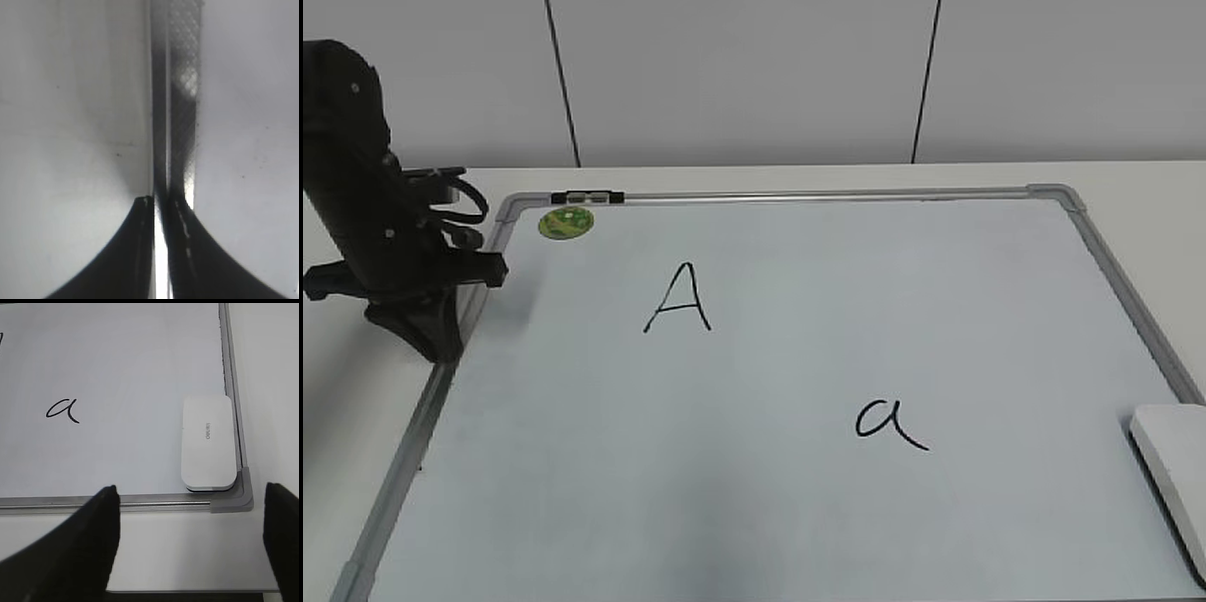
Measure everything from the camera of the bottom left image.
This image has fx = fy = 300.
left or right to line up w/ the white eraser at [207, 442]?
right
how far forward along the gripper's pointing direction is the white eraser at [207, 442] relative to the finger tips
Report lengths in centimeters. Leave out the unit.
22.0
